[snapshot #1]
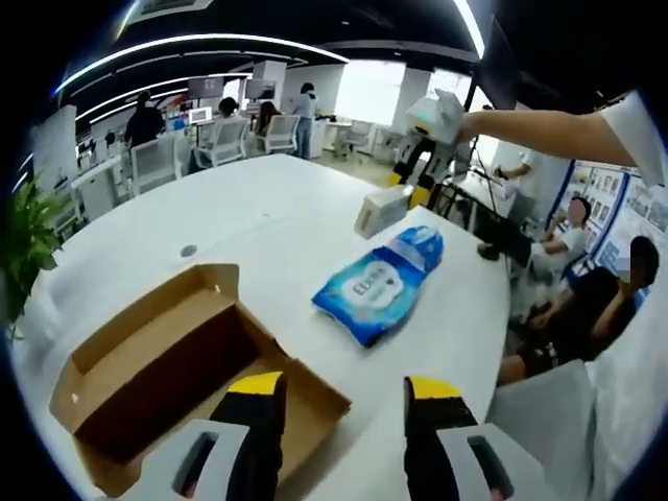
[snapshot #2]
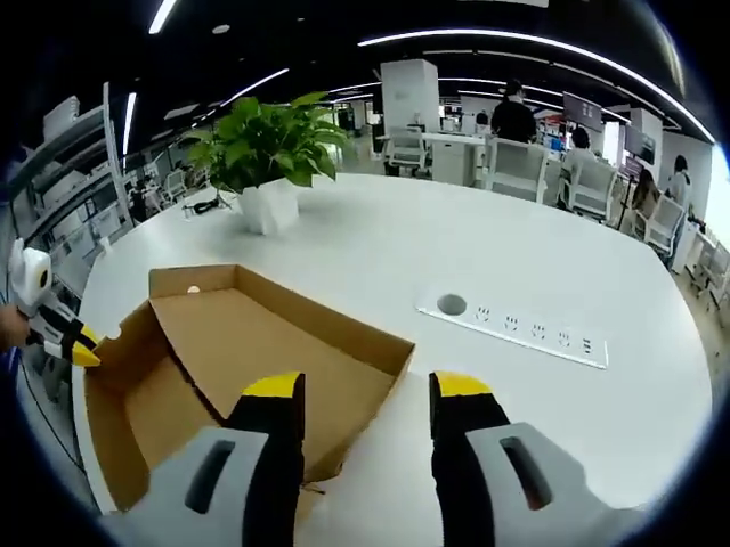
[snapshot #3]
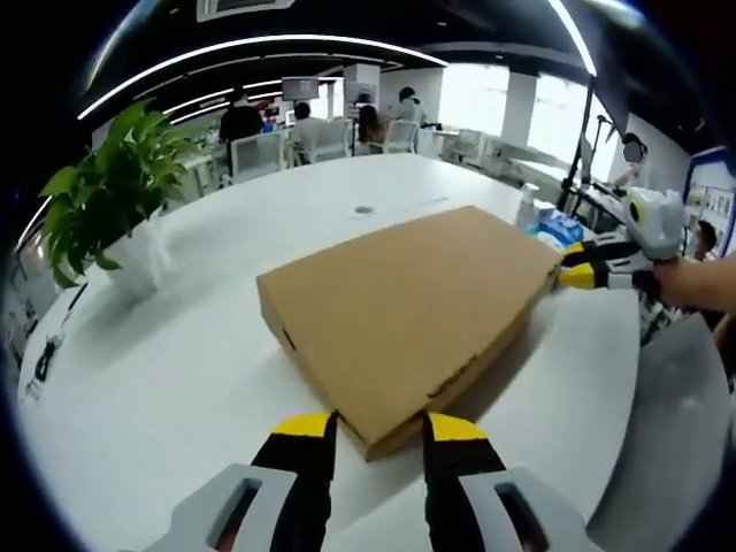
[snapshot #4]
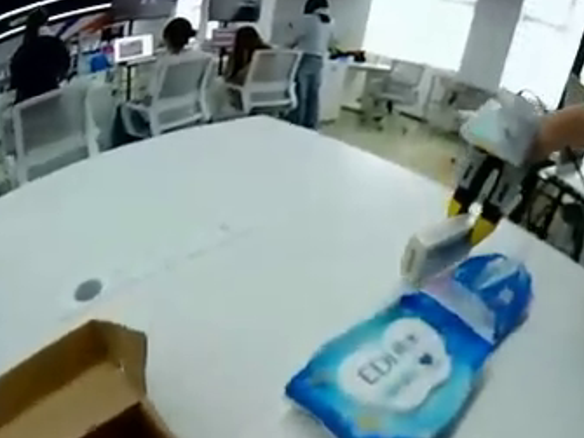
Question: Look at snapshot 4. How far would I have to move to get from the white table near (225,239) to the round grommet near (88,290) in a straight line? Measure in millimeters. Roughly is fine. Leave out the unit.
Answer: 203

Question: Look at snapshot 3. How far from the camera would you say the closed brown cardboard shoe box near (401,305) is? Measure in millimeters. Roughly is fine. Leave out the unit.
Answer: 156

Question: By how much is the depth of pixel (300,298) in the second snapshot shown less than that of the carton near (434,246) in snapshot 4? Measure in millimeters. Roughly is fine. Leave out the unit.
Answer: 133

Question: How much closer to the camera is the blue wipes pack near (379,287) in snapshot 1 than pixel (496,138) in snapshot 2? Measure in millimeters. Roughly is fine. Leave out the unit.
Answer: 1019

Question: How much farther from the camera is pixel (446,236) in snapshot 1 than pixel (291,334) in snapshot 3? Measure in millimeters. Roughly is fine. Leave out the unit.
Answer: 470

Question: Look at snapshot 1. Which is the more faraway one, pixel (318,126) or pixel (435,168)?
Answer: pixel (318,126)

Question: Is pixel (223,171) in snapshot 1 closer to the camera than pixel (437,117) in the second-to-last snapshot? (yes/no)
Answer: Yes.

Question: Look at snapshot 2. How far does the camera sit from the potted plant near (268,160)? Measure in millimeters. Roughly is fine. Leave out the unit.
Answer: 428

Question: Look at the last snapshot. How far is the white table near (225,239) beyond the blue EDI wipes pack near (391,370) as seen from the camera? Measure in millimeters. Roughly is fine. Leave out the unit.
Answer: 239

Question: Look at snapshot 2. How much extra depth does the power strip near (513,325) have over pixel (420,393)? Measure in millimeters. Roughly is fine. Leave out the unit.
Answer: 52

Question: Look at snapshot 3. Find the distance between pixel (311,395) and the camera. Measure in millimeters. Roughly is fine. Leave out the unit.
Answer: 207

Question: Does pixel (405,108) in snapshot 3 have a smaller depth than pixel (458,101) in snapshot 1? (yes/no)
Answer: No.

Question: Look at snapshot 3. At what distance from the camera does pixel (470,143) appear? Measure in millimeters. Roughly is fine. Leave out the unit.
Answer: 3594

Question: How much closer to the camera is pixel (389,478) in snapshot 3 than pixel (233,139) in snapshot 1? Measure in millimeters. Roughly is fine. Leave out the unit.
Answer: 1752

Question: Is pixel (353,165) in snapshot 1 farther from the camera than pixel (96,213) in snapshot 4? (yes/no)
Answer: Yes.

